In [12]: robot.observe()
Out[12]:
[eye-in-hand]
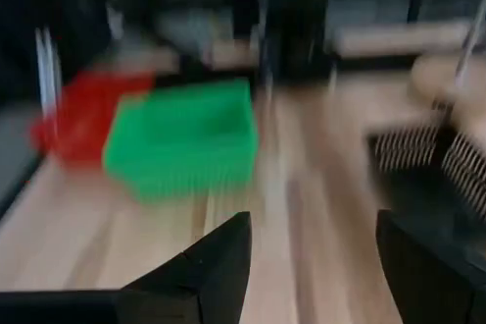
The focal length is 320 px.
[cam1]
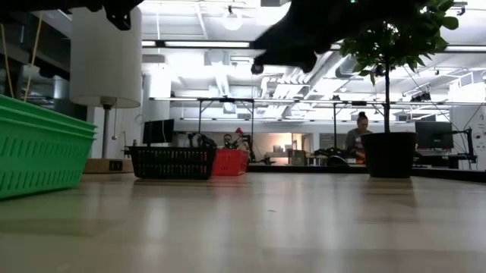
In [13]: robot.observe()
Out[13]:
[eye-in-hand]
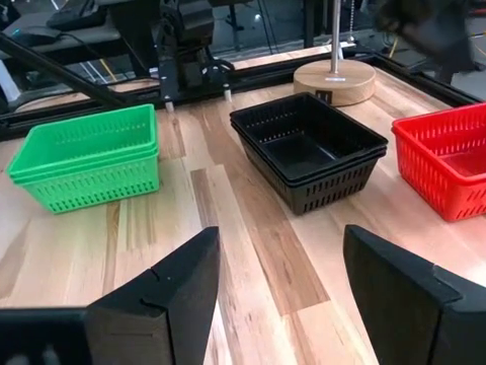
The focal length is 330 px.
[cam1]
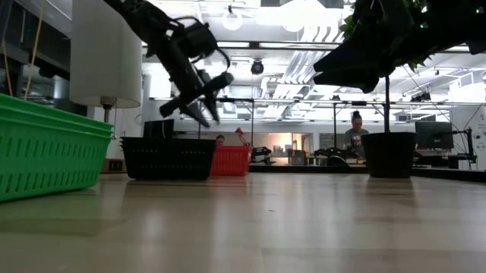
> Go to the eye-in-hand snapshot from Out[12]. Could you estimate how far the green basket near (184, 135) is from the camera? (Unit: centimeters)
approx. 40.8 centimeters
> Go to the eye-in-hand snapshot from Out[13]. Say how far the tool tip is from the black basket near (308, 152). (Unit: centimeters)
approx. 31.8 centimeters
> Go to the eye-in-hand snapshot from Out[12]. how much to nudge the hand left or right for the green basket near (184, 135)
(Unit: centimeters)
14.3 centimeters to the left
